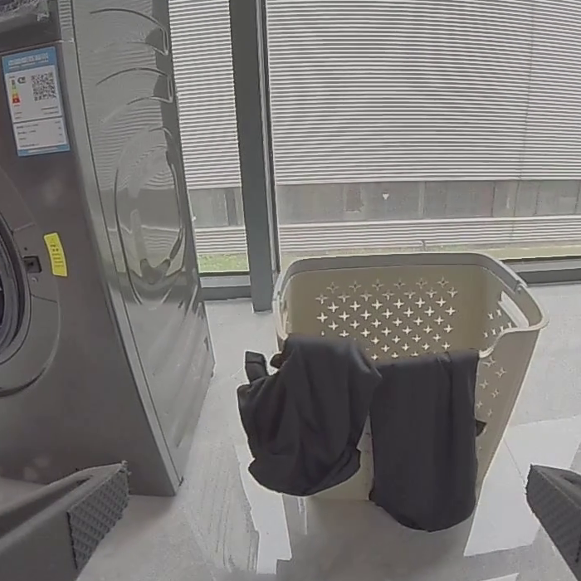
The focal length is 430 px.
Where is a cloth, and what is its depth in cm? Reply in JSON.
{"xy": [302, 415], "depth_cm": 50.5}
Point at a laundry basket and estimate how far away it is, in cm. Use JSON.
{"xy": [402, 305], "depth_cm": 77.5}
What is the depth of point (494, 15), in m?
1.07
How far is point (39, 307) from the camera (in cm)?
49.8
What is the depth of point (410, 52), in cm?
110.4
